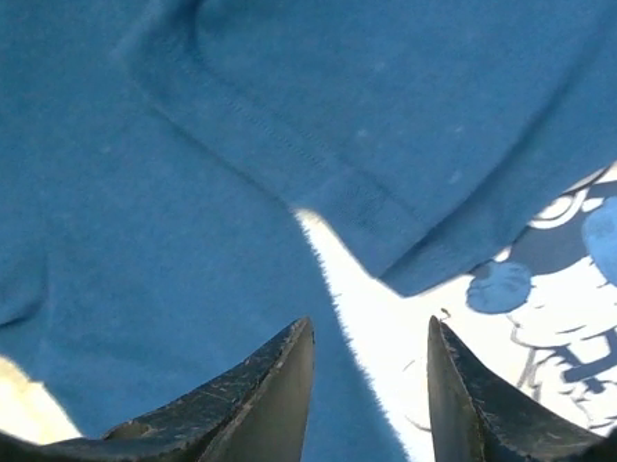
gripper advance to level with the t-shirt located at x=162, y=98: 9.6 centimeters
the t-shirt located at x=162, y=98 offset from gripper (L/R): 8.0 centimeters to the left
